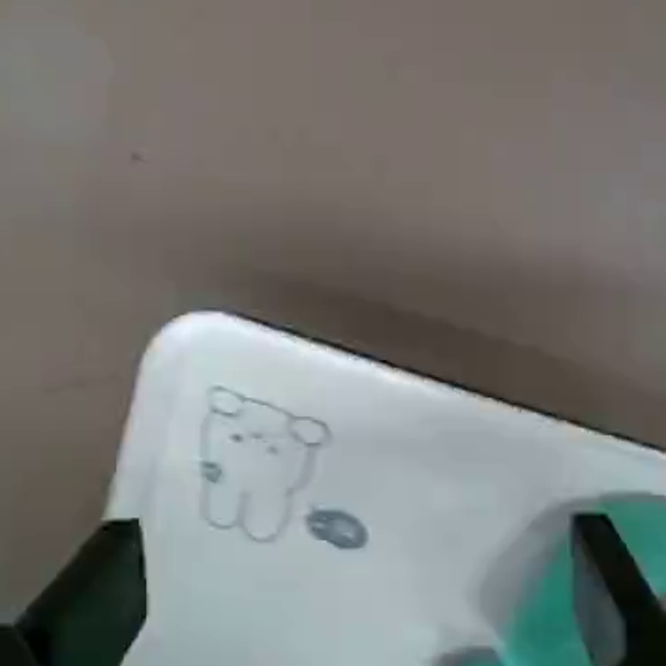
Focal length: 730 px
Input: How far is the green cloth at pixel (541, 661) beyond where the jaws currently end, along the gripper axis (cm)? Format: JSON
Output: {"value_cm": 9.9}
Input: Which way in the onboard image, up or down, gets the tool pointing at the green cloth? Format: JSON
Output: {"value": "down"}
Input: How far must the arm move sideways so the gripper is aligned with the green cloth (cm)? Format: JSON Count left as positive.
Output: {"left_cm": -5.9}
